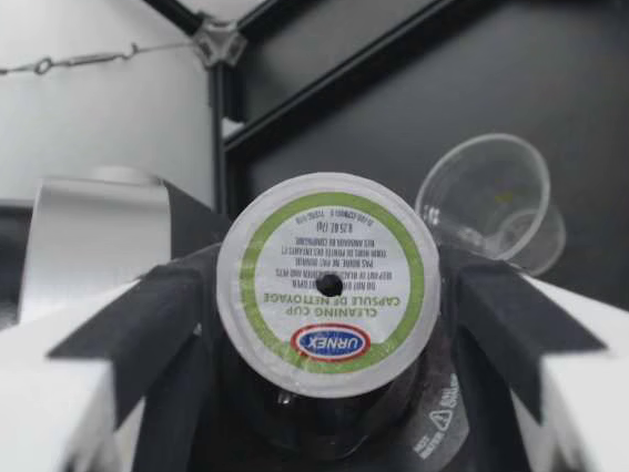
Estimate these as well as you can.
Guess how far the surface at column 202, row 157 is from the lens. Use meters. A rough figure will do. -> 0.74 meters.
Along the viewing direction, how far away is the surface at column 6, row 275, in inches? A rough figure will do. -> 6 inches.
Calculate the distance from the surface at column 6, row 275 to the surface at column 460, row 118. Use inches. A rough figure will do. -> 18 inches.
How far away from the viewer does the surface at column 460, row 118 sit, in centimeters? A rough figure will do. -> 56 centimeters.
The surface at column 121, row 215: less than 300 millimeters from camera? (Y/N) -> Y.
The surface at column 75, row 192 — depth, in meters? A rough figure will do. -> 0.17 meters.
